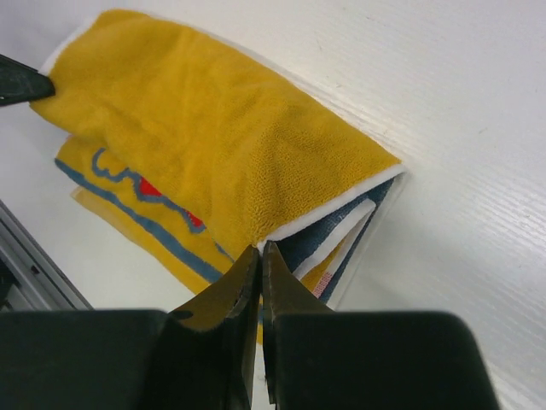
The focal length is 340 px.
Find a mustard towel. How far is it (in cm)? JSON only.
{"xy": [197, 128], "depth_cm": 21.1}
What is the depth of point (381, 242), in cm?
20.1
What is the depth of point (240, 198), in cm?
16.3
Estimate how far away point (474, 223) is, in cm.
18.0
